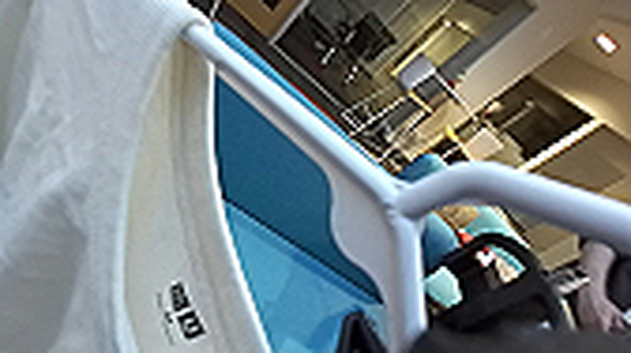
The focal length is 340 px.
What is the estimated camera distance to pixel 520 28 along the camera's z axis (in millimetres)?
3296

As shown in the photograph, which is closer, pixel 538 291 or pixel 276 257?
pixel 538 291

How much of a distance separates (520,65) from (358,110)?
1.720 meters

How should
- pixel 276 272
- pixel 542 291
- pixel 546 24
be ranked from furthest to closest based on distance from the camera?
pixel 546 24
pixel 276 272
pixel 542 291

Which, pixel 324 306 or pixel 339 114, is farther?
pixel 339 114

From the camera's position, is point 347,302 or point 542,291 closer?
point 542,291

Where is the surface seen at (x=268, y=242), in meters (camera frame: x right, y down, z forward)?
(-0.114, 0.151, 0.902)

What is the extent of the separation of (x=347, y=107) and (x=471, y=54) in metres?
1.396

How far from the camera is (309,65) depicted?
3761 millimetres

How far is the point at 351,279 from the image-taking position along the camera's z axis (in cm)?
105.3

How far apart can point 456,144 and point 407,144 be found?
0.495 metres

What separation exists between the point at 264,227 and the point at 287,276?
0.149m

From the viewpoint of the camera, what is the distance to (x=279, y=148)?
2.761ft

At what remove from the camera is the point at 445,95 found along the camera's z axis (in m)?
3.325

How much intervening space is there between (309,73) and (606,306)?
328.9 cm

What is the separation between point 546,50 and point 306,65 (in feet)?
8.087

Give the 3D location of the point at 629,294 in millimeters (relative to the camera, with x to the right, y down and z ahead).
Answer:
(866, 297, 910)

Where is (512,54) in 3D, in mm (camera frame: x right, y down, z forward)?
(2066, -1348, 3431)

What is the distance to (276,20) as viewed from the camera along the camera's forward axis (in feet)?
11.452

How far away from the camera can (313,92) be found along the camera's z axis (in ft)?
11.560

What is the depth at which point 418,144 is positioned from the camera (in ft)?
12.048

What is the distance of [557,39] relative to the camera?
333.1 cm

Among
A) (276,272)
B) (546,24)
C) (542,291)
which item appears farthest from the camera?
(546,24)
